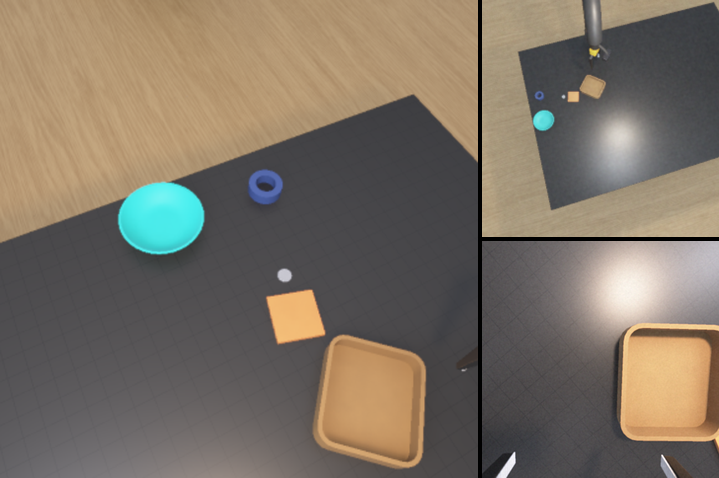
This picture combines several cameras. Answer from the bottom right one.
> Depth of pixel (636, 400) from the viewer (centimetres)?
24.6 centimetres
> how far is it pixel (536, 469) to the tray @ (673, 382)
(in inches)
8.4 inches
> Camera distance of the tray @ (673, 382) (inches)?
9.7 inches
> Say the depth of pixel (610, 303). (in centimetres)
23.6 centimetres
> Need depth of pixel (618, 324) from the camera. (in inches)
9.4 inches
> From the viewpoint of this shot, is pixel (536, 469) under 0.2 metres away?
nope
